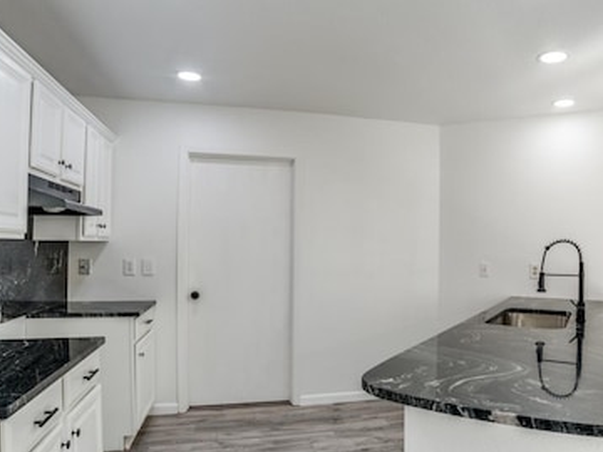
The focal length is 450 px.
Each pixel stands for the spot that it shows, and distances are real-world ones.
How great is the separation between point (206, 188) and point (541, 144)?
276cm

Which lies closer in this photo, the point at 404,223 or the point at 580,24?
the point at 580,24

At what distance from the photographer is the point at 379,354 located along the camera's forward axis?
3.83 m

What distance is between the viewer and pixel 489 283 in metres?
3.69

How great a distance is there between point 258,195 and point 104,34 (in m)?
1.63

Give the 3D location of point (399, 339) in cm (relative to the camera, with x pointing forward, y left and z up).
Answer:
(385, -88, -100)

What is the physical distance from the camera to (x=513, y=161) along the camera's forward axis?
143 inches

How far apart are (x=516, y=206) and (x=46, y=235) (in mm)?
3413

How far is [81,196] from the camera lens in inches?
120

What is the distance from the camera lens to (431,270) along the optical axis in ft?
12.9

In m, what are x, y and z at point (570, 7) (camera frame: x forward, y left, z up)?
(1.92, -1.21, 0.98)

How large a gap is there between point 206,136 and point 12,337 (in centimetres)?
187

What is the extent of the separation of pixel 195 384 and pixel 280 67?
99.1 inches

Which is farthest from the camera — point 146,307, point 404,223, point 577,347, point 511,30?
point 404,223

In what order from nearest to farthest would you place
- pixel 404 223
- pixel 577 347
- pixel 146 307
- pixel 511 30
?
pixel 577 347
pixel 511 30
pixel 146 307
pixel 404 223

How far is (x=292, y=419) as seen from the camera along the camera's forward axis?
3413mm

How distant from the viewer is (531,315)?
2921 mm

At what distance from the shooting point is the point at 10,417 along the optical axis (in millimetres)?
1369

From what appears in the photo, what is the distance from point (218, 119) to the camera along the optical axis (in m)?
3.76

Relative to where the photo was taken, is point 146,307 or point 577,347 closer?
point 577,347

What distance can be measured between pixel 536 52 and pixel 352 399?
2.92 meters

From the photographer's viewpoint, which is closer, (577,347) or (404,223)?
(577,347)

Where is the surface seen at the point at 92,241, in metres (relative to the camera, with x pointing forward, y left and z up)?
(3.54, 1.48, -0.13)
